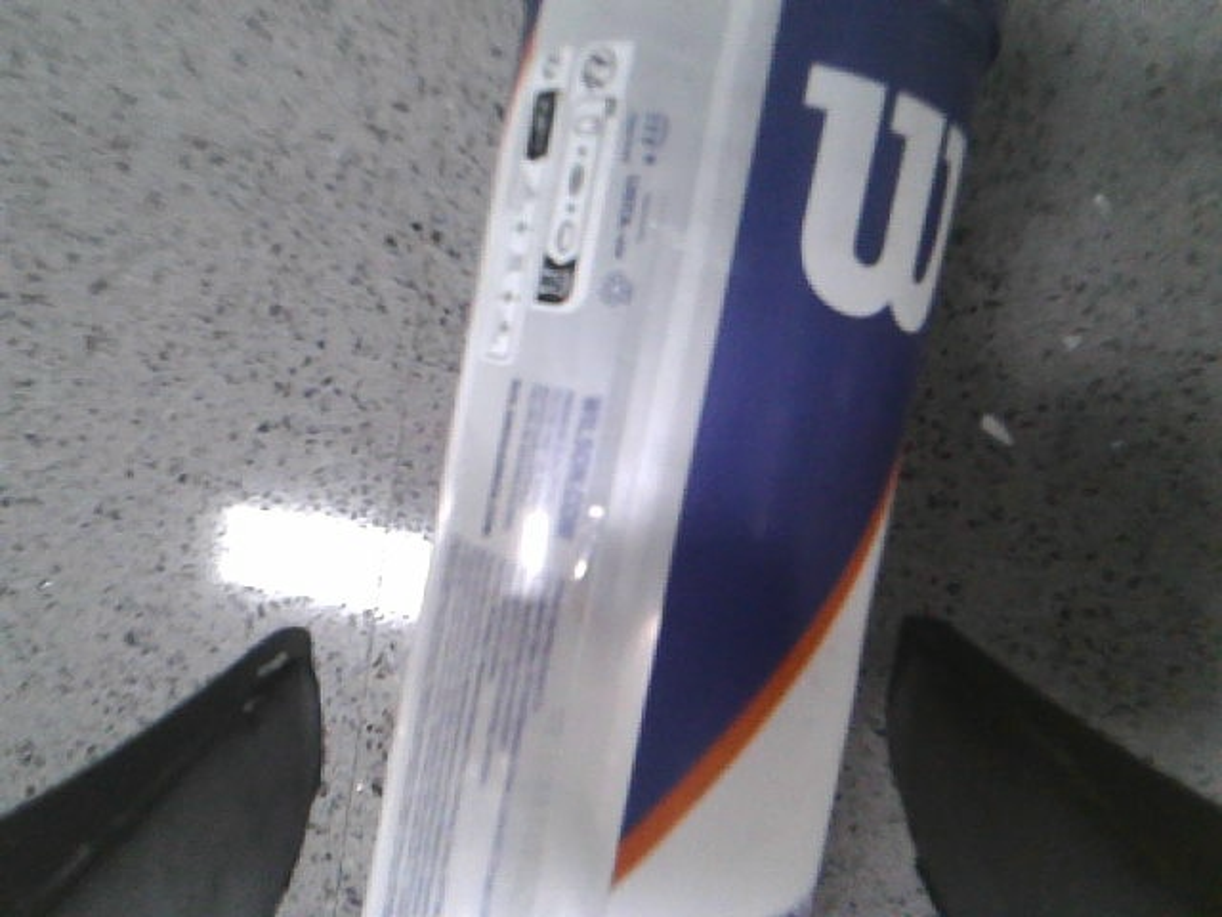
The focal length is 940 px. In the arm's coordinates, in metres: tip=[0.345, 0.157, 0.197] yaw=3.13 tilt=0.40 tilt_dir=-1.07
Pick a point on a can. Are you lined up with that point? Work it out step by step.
Can: pixel (728, 172)
Spot straight below the gripper: (629, 694)
Gap right in the image ≈ 0.013 m
Gap up in the image ≈ 0.064 m
Image right, in the arm's axes = (cos(yaw), sin(yaw)) = (cos(3.13), sin(3.13)) = (-1.000, 0.012)
Image up, in the arm's axes = (-sin(yaw), cos(yaw)) = (-0.012, -1.000)
Move = gap right × image right + gap up × image up = 0.013 × (-1.000, 0.012) + 0.064 × (-0.012, -1.000) = (-0.014, -0.064) m
Target = tip + move = (0.345, 0.157) + (-0.014, -0.064) = (0.331, 0.093) m
Distance to move = √((-0.014)² + (-0.064)²) = 0.066 m
Lined up (within 0.02 m)? 0.066 ≥ 0.02, so no
